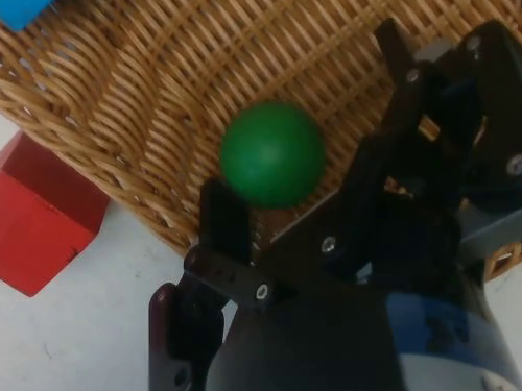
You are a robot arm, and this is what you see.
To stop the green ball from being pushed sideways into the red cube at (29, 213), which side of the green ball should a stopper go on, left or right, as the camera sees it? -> Left.
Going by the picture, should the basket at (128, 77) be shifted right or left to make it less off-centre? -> Right.
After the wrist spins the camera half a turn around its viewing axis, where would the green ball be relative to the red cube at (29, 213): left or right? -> Left.
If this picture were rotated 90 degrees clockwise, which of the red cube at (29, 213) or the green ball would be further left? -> The red cube.
